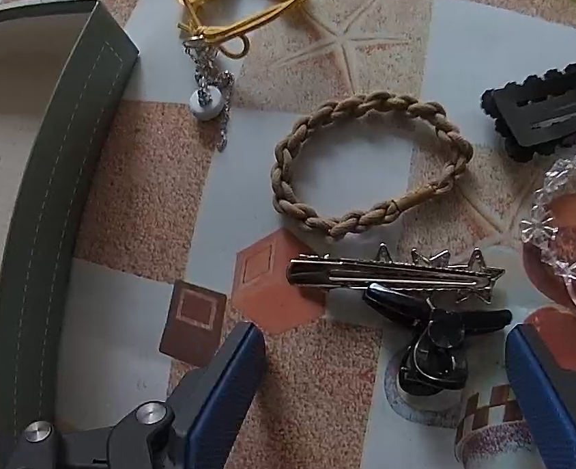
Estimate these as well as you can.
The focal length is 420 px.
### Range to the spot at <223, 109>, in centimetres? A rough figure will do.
15 cm

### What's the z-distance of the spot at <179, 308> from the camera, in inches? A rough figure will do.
5 in

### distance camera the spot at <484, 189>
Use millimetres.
125 mm

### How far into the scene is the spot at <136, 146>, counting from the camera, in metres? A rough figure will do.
0.15 m

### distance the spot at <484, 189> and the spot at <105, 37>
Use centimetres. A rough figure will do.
15 cm

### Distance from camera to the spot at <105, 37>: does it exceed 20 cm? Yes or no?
no

